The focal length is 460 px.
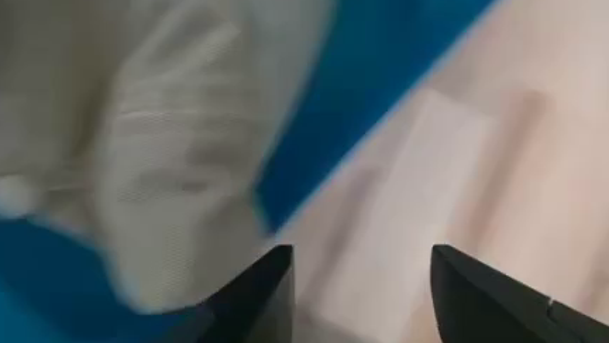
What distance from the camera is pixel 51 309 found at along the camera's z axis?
208 mm

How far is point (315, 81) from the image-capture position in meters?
0.22

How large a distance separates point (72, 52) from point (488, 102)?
7.99 inches

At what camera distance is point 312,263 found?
0.751ft

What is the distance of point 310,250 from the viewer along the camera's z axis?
9.00 inches

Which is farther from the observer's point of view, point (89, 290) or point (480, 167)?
point (480, 167)

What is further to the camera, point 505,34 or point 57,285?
point 505,34

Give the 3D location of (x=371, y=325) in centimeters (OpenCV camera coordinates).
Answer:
(3.5, 8.1, 23.5)

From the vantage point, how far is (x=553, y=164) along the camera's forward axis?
9.88 inches

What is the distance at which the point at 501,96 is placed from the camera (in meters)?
0.24

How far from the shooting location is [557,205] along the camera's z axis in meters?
0.25

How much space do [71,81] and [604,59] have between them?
10.94 inches

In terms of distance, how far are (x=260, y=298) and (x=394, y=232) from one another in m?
0.17

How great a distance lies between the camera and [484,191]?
244mm

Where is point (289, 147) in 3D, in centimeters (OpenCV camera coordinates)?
(-0.7, -1.1, 21.5)

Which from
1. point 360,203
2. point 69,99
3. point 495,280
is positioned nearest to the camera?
point 495,280

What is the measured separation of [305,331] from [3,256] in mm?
143

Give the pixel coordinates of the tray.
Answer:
(398, 23)
